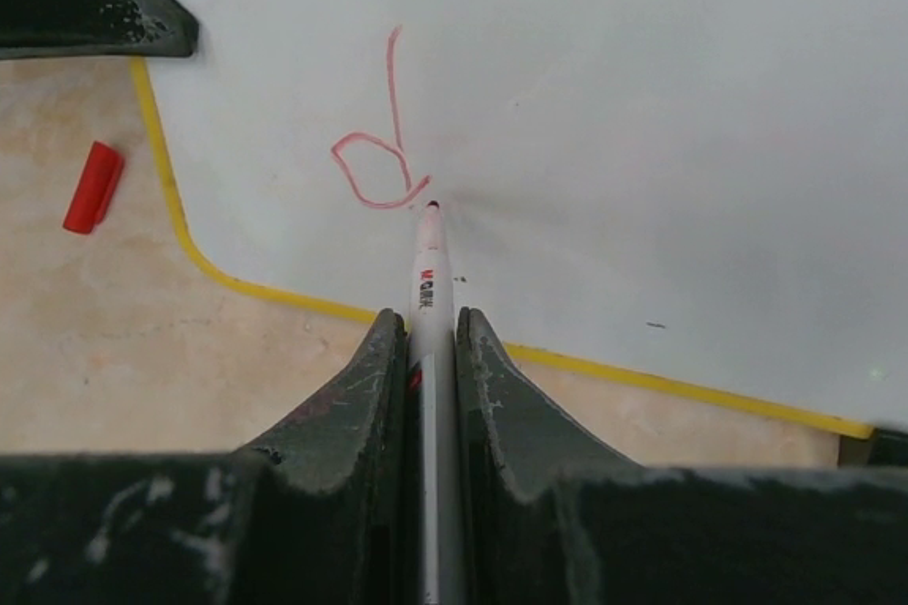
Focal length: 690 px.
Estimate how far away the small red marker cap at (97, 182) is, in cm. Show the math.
Physical span ≈ 3.9 cm
Opposite edges: (79, 232), (110, 149)
Apparent span = √((110 − 79)² + (232 − 149)²) = 89 px
Distance = focal length × physical span ÷ apparent span = 690 × 3.9 ÷ 89 = 30.2 cm
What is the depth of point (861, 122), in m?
0.167
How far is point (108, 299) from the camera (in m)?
0.295
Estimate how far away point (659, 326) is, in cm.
22.0
